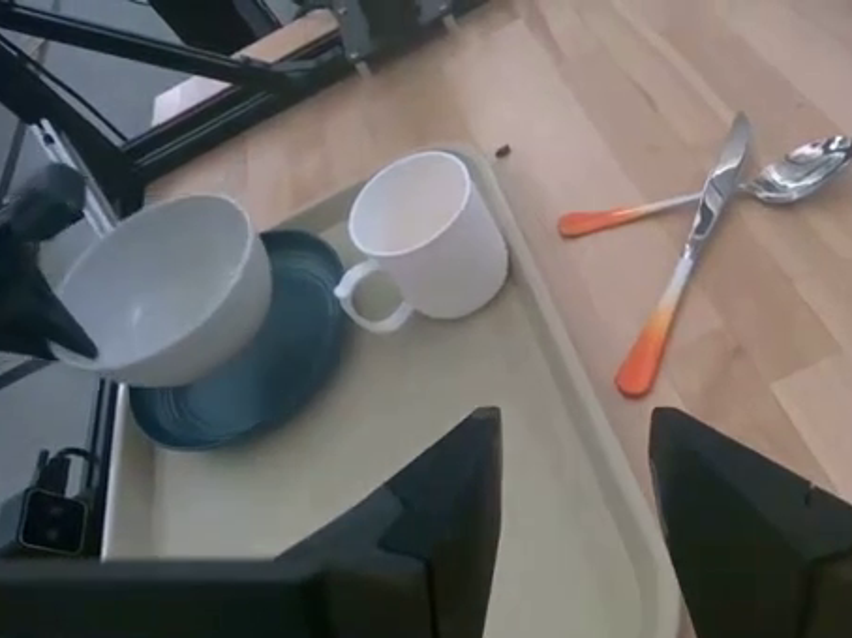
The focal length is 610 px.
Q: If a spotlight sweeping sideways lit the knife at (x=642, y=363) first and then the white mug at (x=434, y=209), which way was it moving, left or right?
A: left
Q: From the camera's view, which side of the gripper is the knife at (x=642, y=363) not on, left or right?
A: left
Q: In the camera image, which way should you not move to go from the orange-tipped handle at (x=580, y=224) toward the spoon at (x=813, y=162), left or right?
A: left
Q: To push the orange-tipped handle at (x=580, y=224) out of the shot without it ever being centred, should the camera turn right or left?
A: left
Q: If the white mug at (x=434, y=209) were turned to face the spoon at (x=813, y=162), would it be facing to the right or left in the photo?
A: right
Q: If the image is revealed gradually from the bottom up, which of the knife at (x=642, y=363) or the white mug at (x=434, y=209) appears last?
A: the white mug
